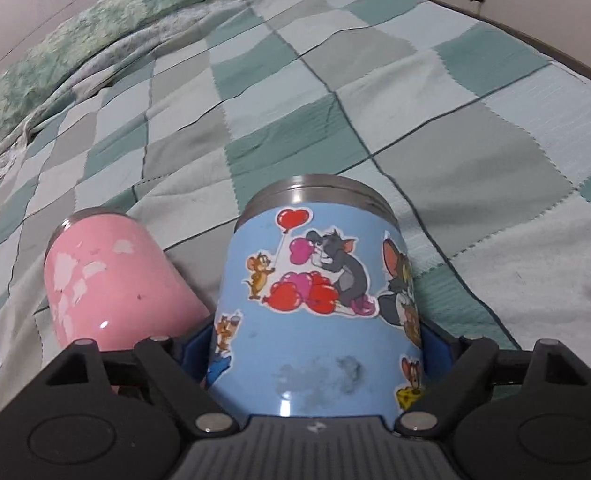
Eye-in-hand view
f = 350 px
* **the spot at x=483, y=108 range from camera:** 21.6cm.
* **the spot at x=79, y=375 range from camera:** 8.1cm.
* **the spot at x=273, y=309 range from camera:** 10.1cm.
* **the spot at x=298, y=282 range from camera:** 10.5cm.
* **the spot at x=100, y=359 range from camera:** 8.1cm.
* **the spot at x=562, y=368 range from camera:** 7.0cm.
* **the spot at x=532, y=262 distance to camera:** 15.1cm.
